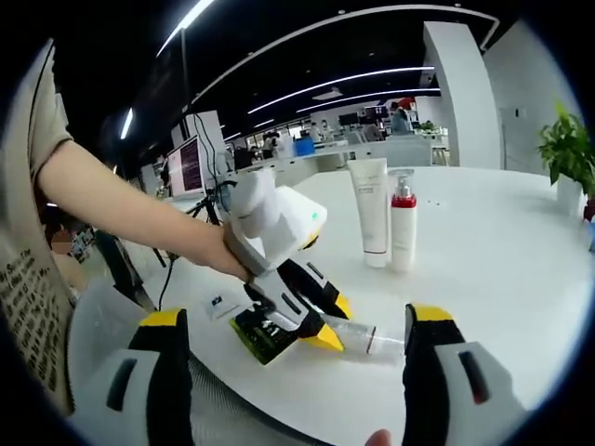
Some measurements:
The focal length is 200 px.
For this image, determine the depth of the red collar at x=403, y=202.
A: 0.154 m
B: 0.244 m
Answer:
B
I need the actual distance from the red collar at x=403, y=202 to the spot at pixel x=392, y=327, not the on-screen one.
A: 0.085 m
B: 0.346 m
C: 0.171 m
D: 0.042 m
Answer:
C
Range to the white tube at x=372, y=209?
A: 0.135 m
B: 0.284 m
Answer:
B
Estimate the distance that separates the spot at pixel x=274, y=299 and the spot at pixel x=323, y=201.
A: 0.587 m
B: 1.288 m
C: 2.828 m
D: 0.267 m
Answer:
A
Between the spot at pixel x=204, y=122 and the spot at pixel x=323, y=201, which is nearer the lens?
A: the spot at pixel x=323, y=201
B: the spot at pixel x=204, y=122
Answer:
A
